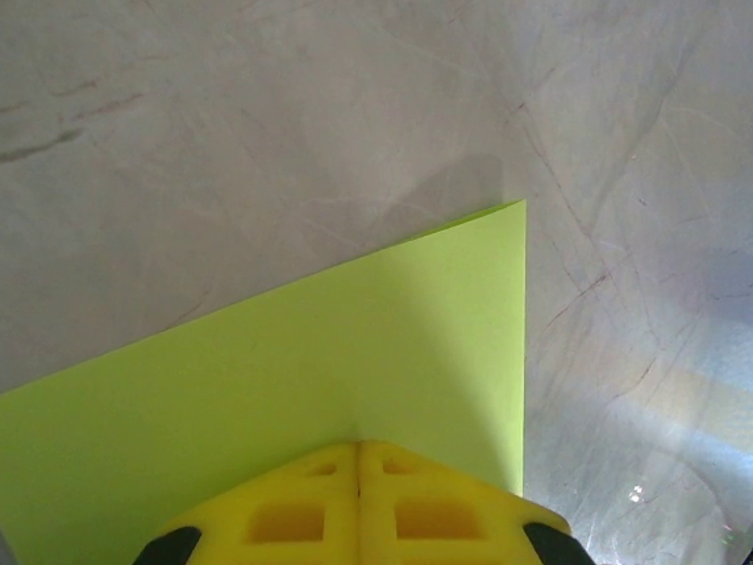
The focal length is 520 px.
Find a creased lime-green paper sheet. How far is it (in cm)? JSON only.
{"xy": [396, 344], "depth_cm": 9.2}
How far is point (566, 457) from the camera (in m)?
0.147
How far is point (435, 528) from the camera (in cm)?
7.3
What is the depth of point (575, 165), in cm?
11.3
